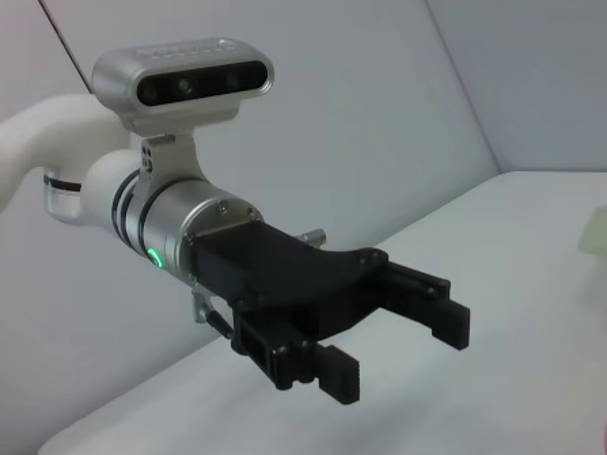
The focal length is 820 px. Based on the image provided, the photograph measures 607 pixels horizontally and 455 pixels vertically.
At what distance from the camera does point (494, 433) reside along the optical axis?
468 mm

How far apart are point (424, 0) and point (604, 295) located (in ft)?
1.615

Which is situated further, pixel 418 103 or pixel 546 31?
pixel 418 103

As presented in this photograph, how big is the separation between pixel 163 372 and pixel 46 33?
14.01 inches

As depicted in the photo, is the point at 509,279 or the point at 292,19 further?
the point at 292,19

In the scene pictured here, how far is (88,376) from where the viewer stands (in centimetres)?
86.0

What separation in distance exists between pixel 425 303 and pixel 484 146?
0.628 m

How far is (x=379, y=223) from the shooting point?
0.949 metres

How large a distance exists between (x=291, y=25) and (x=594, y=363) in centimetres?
54.2

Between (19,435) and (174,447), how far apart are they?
0.257m

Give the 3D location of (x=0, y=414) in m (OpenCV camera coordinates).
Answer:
(-0.299, 0.186, 0.835)

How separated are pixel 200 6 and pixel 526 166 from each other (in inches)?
15.68

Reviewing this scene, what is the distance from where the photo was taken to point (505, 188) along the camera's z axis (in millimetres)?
908

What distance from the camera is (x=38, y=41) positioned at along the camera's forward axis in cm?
82.1

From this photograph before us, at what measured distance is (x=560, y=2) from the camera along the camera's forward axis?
0.738 metres

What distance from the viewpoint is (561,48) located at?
2.522 ft

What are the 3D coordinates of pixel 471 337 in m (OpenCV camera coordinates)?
(0.123, 0.081, 0.597)

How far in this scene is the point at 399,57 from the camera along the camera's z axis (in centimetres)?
93.9

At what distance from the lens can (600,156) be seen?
0.796 metres

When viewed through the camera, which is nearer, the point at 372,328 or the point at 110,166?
the point at 110,166

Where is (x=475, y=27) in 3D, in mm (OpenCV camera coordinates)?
(185, -214, 879)

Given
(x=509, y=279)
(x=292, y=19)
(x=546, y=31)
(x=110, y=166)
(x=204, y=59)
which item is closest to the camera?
(x=204, y=59)

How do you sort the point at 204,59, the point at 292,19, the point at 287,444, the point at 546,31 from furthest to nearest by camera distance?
the point at 292,19, the point at 546,31, the point at 287,444, the point at 204,59
